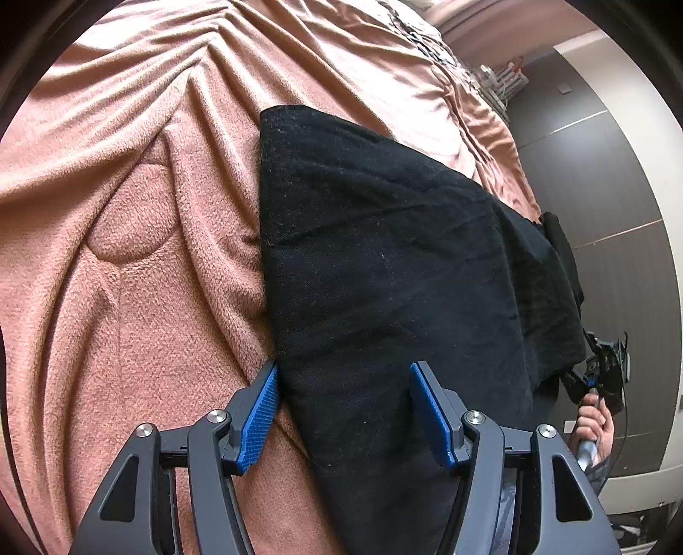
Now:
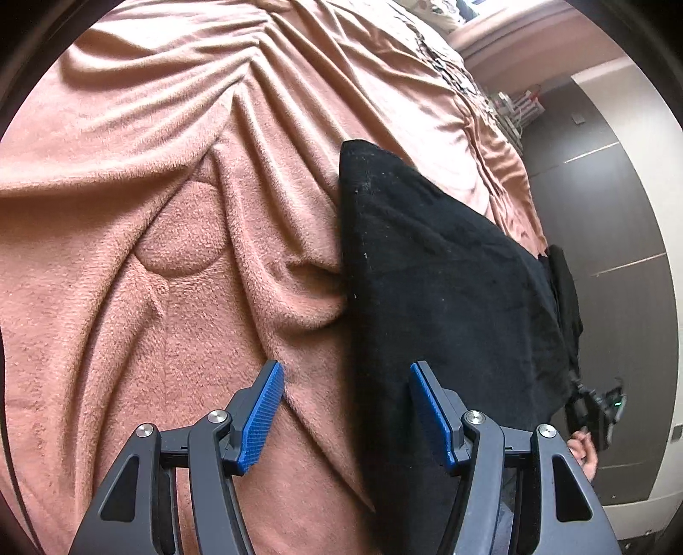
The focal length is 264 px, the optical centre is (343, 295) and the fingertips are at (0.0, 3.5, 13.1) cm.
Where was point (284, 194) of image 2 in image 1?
[238, 165]
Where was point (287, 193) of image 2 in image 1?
[240, 164]
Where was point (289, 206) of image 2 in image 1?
[243, 177]
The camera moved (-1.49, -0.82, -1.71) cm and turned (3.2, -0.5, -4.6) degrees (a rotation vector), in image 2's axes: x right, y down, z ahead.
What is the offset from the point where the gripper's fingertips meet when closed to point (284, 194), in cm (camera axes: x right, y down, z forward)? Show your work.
Same point in image 1: (238, 165)
Lens distortion: too large to triangulate
Estimated depth ≈ 13.6 cm
Right of the camera ≈ -3.2 cm
Down from the camera ≈ -5.6 cm
From the fingertips = (right, down, depth) - fingertips = (-3.2, -5.6, 13.6) - (0.0, 3.5, 13.1) = (-3.2, -9.1, 0.5) cm
Between the fingers? no
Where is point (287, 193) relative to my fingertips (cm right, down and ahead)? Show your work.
Same point in image 1: (240, 164)
Lens distortion: too large to triangulate
Estimated depth ≈ 13.7 cm
Right of the camera ≈ -3.2 cm
Down from the camera ≈ -5.7 cm
From the fingertips = (right, down, depth) - fingertips = (-3.2, -5.7, 13.7) - (0.0, 3.5, 13.1) = (-3.2, -9.2, 0.6) cm
Between the fingers? no
